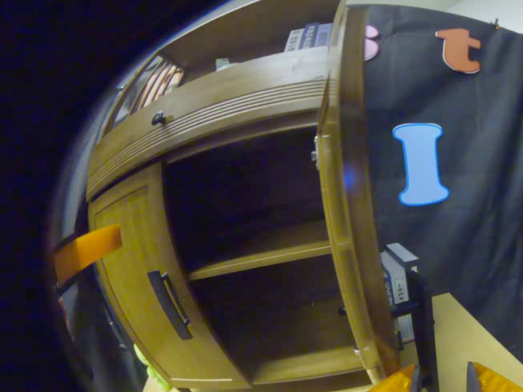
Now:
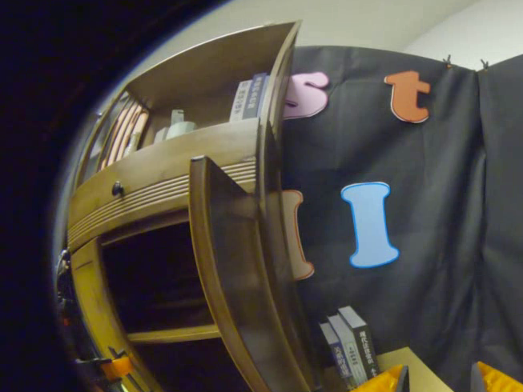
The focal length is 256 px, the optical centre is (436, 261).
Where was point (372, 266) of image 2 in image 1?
[421, 205]
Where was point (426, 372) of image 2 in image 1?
[469, 320]
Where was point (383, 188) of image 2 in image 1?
[436, 129]
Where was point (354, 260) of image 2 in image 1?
[403, 197]
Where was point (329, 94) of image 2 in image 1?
[380, 44]
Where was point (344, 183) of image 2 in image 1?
[397, 122]
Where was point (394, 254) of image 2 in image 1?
[444, 193]
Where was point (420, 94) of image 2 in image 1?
[471, 48]
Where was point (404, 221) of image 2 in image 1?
[456, 163]
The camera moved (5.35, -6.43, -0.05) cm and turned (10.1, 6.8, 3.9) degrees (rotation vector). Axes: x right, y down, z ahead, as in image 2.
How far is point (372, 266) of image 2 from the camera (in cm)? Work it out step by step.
In image 1: (421, 205)
Lens distortion: too large to triangulate
Depth by eye ≈ 78.5 cm
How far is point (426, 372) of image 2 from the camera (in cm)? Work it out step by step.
In image 1: (469, 320)
Lens distortion: too large to triangulate
Depth by eye ≈ 65.7 cm
